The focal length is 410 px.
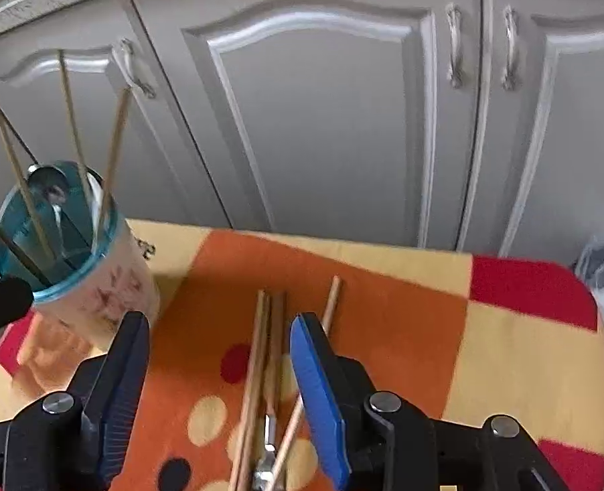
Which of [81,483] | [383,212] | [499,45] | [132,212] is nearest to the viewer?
[81,483]

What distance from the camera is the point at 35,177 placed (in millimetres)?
293

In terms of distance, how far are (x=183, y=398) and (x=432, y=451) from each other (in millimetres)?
283

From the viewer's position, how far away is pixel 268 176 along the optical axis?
2.247 ft

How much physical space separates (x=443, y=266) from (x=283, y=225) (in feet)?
1.544

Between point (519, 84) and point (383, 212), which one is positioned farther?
point (383, 212)

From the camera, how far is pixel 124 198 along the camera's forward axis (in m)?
0.836

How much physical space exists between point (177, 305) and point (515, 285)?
12.09 inches

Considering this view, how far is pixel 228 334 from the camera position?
345mm

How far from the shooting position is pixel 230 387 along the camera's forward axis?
1.032ft

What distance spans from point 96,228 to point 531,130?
0.539 meters

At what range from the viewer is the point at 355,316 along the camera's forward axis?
33.7cm

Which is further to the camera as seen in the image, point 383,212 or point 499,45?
point 383,212

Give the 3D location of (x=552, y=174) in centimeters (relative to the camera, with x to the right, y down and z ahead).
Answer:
(38.9, -9.7, 54.0)

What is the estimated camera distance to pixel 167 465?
0.277m

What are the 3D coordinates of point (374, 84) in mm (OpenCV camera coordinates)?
(101, -204, 500)

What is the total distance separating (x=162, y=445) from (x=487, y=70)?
0.526 m

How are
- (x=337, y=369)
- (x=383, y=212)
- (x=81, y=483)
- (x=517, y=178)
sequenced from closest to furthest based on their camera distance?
(x=81, y=483) < (x=337, y=369) < (x=517, y=178) < (x=383, y=212)

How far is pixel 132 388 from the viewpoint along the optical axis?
9.4cm

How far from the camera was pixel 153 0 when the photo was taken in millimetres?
444

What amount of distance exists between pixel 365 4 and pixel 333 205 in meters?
0.361

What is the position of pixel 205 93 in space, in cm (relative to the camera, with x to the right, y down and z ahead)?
(-13.6, -22.4, 56.6)

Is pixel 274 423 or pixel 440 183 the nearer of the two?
pixel 274 423
